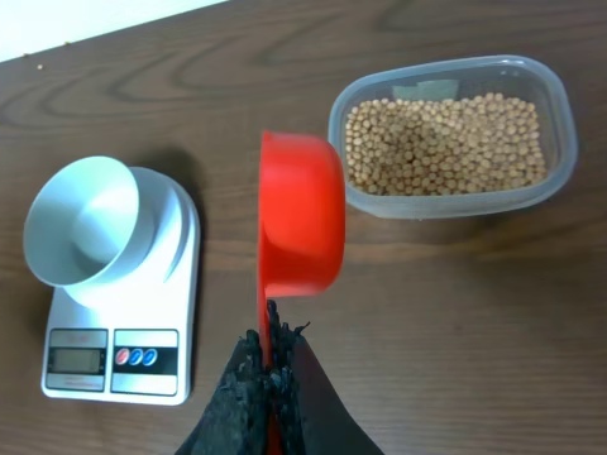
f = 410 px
Estimate the camera's range to the red scoop seen at 302,209. Answer in a sentence.
The depth of the red scoop seen at 302,209 is 0.102 m.
Give the depth of the spot at pixel 65,113 relative to the camera. Answer in a sentence.
From where the picture was taken, the spot at pixel 65,113 is about 0.501 m away.
Next, the distance between the red scoop seen at 302,209 and the beans seen at 448,139. Answer in a sentence.
The Euclidean distance from the red scoop seen at 302,209 to the beans seen at 448,139 measures 0.255 m.
How far off is the spot at pixel 337,381 from whoever took this picture? Answer in a sentence.
From the lens, the spot at pixel 337,381 is about 0.328 m away.
